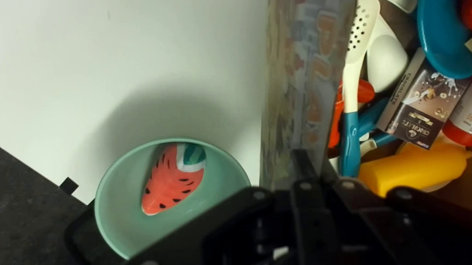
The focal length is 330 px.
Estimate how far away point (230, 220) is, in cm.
10.6
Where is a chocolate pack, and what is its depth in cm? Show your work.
Pixel: (422, 102)
Edges: (402, 139), (439, 73)
Apparent size = sqrt((439 - 402)^2 + (139 - 73)^2) = 76 px
Actual size: about 6.1 cm
Distance from the camera = focal length * actual size / apparent size = 330 * 6.1 / 76 = 26.5 cm
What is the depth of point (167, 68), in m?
0.392
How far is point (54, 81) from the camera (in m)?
0.375
